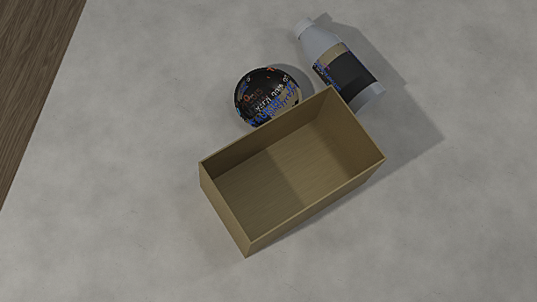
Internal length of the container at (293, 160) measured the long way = 17.4 cm
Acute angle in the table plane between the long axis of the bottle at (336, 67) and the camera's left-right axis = 53 degrees
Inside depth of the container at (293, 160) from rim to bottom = 10.0 cm
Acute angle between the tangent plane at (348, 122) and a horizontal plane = 90 degrees
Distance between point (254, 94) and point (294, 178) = 12.3 cm
